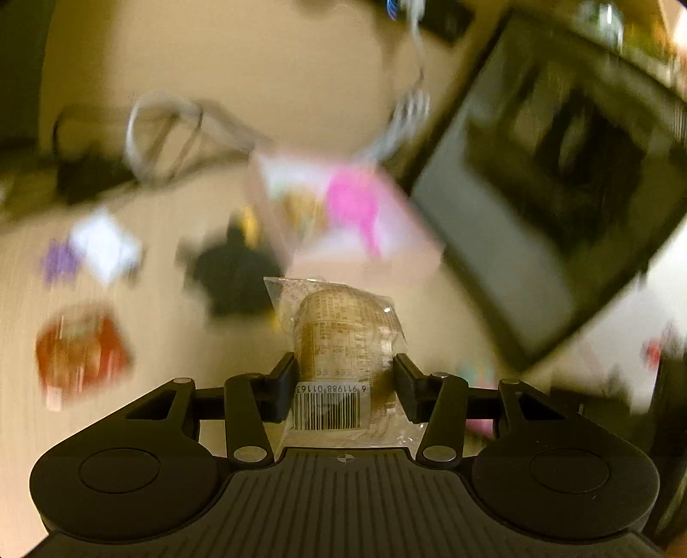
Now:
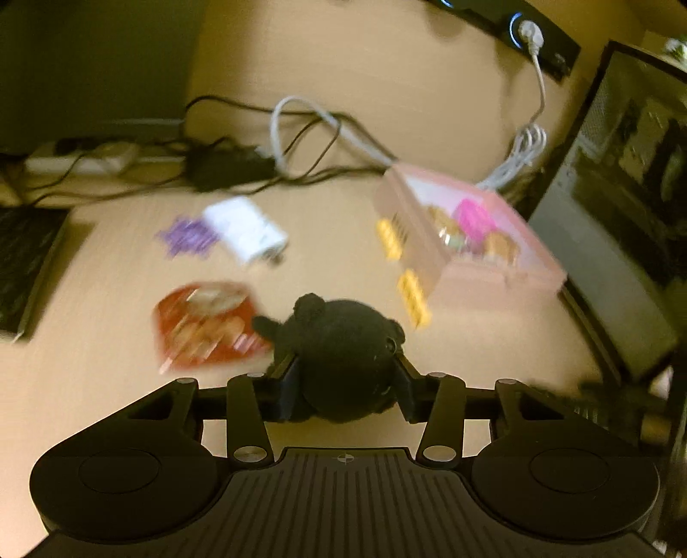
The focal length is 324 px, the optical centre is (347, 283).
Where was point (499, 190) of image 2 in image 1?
[379, 162]
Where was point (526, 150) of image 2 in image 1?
[407, 120]
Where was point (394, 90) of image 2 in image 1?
[260, 72]
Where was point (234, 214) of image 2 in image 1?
[95, 233]
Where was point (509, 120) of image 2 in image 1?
[390, 91]
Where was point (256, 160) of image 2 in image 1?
[122, 165]
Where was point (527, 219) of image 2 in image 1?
[409, 191]
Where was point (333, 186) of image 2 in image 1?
[202, 176]
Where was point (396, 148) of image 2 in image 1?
[266, 128]
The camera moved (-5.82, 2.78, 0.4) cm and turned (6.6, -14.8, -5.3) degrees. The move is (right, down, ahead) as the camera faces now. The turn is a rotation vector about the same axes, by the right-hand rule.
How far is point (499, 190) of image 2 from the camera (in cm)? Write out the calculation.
In image 1: (379, 162)
Lens distortion: too large to triangulate
Estimated depth ≈ 50.2 cm
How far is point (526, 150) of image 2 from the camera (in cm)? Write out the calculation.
In image 1: (407, 120)
Lens distortion: too large to triangulate
Estimated depth ≈ 42.9 cm
